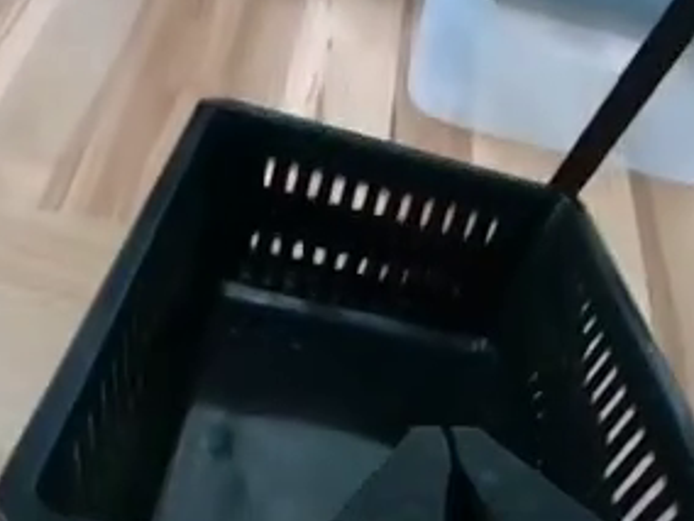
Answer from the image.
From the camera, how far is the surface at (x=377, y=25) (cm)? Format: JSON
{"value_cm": 45.6}

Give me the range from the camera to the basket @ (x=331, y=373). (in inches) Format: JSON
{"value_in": 10.5}

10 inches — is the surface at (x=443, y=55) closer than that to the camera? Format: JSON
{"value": false}

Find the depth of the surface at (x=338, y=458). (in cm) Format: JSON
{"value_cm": 24.5}

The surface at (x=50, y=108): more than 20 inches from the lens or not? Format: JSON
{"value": false}

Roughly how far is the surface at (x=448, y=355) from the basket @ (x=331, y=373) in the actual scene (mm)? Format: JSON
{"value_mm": 45}

